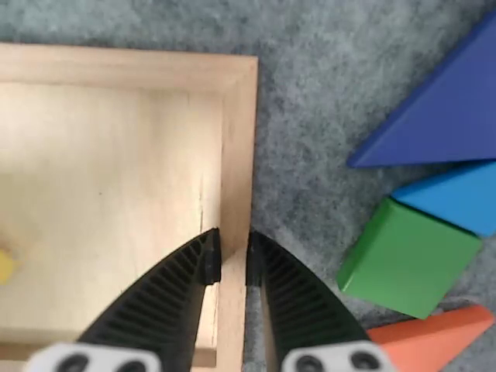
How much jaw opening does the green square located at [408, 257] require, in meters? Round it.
0.04 m
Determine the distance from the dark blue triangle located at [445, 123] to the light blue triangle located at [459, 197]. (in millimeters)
25 mm
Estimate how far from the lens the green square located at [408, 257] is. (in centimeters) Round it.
12 cm
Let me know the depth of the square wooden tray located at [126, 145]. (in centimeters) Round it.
11 cm
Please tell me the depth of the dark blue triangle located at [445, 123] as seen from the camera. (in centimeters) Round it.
10 cm
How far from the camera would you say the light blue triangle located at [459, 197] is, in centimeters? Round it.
11 cm
